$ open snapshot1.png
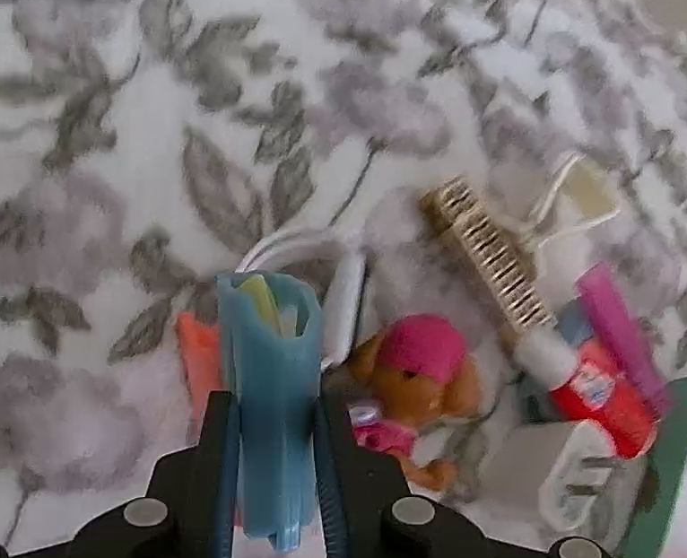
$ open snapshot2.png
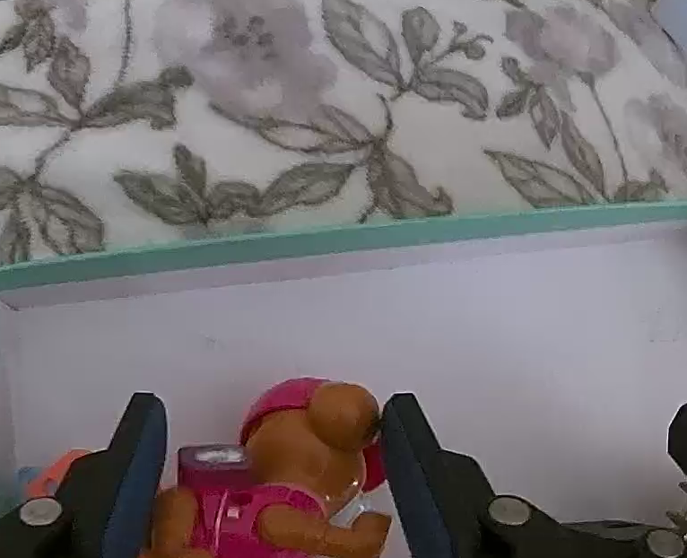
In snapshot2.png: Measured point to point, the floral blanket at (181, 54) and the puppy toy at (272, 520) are 18 cm apart.
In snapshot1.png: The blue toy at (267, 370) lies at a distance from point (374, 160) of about 15 cm.
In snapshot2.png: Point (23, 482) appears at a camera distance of 13 cm.
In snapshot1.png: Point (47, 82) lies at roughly 20 cm from the camera.
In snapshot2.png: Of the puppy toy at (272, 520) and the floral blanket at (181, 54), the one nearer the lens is the puppy toy.
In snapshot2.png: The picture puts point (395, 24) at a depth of 22 cm.
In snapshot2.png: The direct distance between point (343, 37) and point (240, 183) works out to 8 cm.
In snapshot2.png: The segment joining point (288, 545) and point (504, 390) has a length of 10 cm.
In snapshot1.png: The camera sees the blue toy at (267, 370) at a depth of 11 cm.
